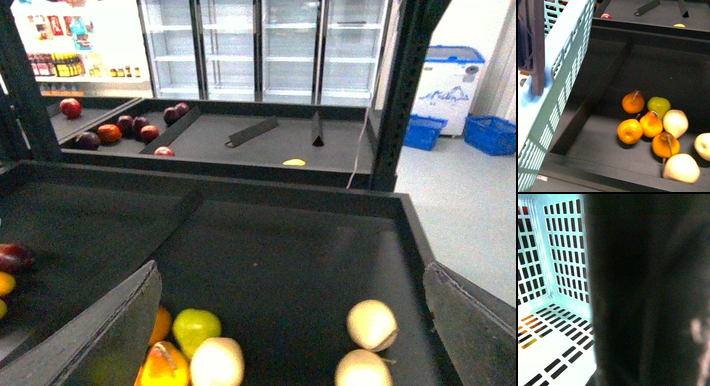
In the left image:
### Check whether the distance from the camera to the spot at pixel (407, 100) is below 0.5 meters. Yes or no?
no

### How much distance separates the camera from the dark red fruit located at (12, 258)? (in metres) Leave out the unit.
0.651

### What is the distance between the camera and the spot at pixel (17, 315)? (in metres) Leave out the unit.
0.583

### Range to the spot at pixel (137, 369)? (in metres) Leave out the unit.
0.086

